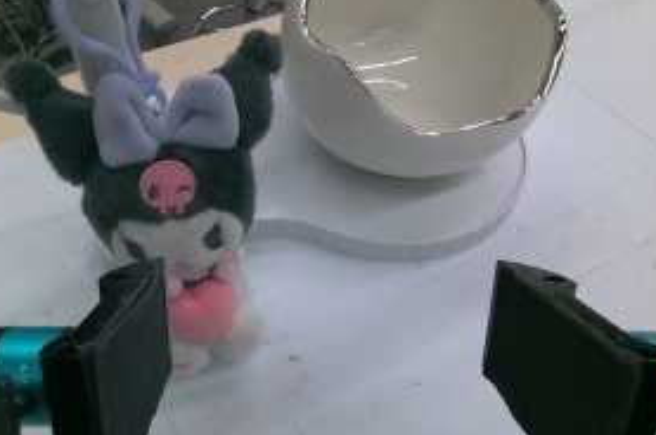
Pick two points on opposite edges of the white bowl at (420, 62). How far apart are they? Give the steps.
Actual span ~ 12.5 cm
Edges: (285, 81), (552, 81)
Span in the image = 552 - 285 = 267 px
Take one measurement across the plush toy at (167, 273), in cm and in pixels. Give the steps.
Actual span ~ 10.6 cm
Edges: (146, 97), (180, 371)
Span in the image = sqrt((180 - 146)**2 + (371 - 97)**2) = 276 px
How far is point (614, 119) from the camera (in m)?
0.34
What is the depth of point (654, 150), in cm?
32.0
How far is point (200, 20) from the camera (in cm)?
152.4
